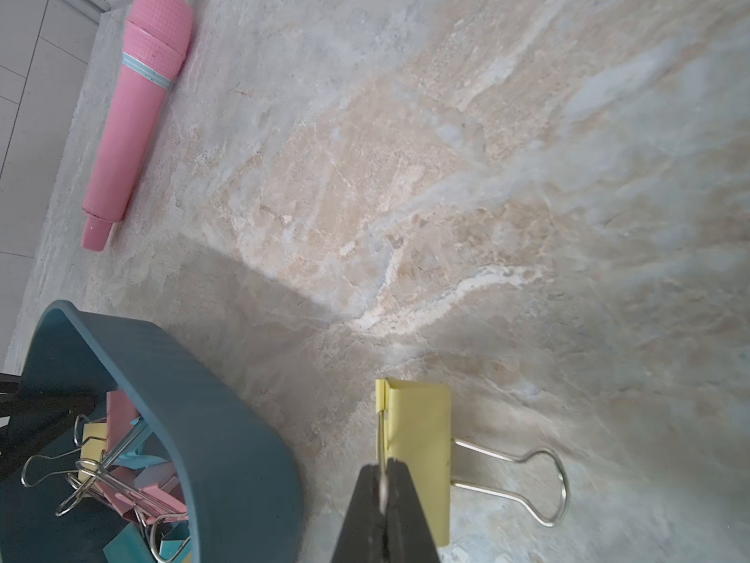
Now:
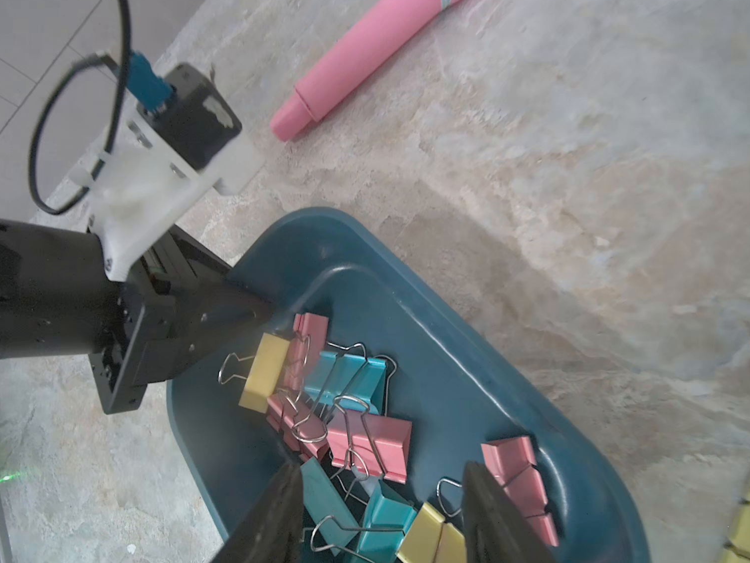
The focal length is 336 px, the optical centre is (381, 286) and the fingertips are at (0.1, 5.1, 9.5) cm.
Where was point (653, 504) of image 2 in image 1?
[358, 455]
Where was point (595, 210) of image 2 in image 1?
[279, 193]
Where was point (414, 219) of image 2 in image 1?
[180, 269]
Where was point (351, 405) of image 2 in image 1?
[152, 461]
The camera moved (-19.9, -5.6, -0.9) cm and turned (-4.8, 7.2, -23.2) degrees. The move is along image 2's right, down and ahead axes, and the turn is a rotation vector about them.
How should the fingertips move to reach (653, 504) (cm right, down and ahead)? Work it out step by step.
Match in image 1: (358, 455)
Lens distortion: small
Corrected for the turn = (358, 455) rotated by (4.8, -7.2, 23.2) degrees = (258, 395)
Parallax in x = 258 − 653 = -395 px
Pixels from centre = 258 − 381 = -123 px
Depth = (focal length × move right − pixels from centre × move ahead) / parallax = (336 × (-19.9) − (-123) × (-0.9)) / (-395) = (-6686.4 − 110.7) / (-395) = -6797.1 / (-395) = 17.2 cm
Right of the camera ≈ 14.0 cm
Down from the camera ≈ 10.4 cm
Offset = (right, down, depth) − fingertips = (14.0, 10.4, 17.2) − (0.1, 5.1, 9.5) = (13.9, 5.3, 7.7) cm
If I closed now, would that point be between the fingertips? no
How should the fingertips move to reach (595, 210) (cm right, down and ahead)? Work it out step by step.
Match in image 1: (279, 193)
Lens distortion: small
Corrected for the turn = (279, 193) rotated by (4.8, -7.2, 23.2) degrees = (283, 114)
Parallax in x = 283 − 595 = -312 px
Pixels from centre = 283 − 381 = -98 px
Depth = (focal length × move right − pixels from centre × move ahead) / parallax = (336 × (-19.9) − (-98) × (-0.9)) / (-312) = (-6686.4 − 88.2) / (-312) = -6774.6 / (-312) = 21.7 cm
Right of the camera ≈ 13.9 cm
Down from the camera ≈ -4.5 cm
Offset = (right, down, depth) − fingertips = (13.9, -4.5, 21.7) − (0.1, 5.1, 9.5) = (13.8, -9.6, 12.2) cm
If I closed now, would that point be between the fingertips? no
